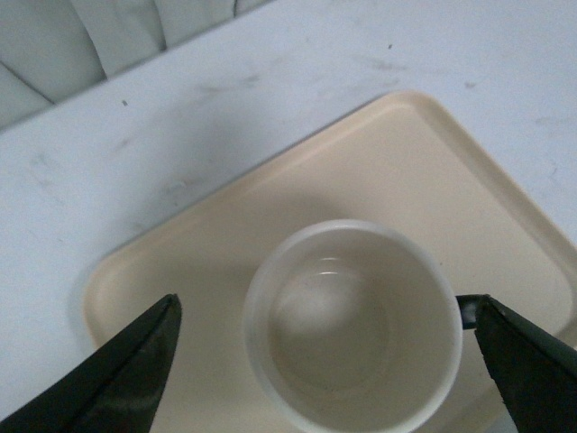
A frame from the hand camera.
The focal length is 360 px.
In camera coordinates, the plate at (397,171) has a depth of 27.6 cm.
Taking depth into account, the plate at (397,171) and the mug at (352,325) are 12.1 cm apart.
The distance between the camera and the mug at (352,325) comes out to 23.6 cm.
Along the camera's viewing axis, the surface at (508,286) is 24.6 cm out.
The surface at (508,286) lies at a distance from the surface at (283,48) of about 26.5 cm.
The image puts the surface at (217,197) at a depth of 26.3 cm.
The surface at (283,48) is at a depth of 32.2 cm.
